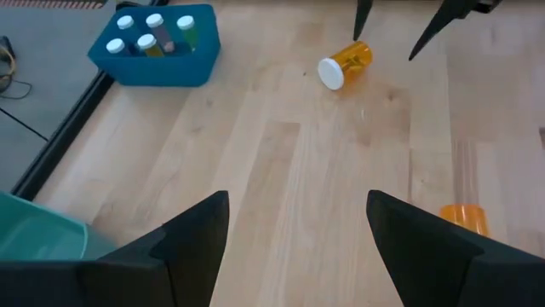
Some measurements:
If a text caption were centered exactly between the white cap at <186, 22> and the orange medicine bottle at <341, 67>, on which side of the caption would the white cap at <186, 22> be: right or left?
left

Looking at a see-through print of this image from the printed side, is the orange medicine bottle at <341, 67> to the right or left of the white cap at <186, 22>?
right

